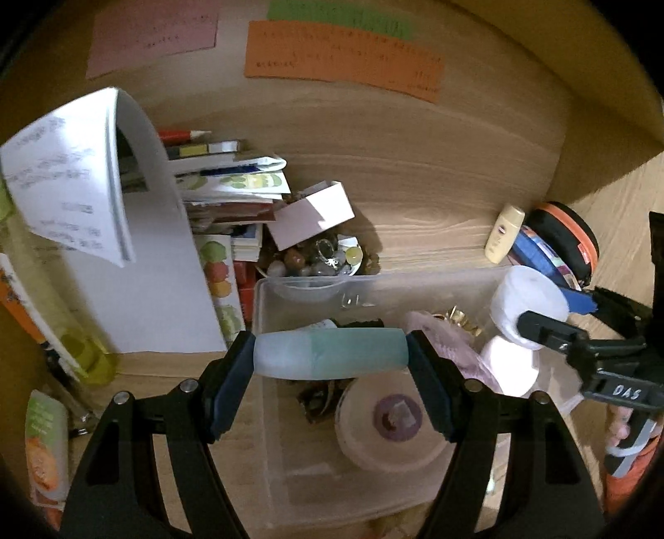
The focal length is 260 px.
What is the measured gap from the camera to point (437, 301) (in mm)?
231

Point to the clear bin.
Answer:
(266,299)

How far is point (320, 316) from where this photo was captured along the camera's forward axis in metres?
0.219

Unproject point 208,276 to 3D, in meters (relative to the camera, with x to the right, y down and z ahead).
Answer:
(-0.091, 0.006, 0.173)

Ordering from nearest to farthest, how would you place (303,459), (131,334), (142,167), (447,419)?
(447,419) → (142,167) → (303,459) → (131,334)

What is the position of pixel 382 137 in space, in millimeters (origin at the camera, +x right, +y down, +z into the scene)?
(55, -142, 247)

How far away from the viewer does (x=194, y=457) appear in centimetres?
4.3

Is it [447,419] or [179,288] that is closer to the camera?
[447,419]

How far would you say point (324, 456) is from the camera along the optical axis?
0.149 meters

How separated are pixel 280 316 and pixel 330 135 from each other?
0.181 metres

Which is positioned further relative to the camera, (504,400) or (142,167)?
(142,167)

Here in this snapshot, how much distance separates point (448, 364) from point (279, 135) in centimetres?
23.6

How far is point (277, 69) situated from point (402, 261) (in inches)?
11.10

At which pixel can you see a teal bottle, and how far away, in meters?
[330, 353], 0.106 meters

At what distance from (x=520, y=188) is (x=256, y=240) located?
0.424 m

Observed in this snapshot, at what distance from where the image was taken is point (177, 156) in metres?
0.163

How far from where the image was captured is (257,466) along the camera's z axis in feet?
0.447

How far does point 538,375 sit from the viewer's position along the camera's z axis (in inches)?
5.85

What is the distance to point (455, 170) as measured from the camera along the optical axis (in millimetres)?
291
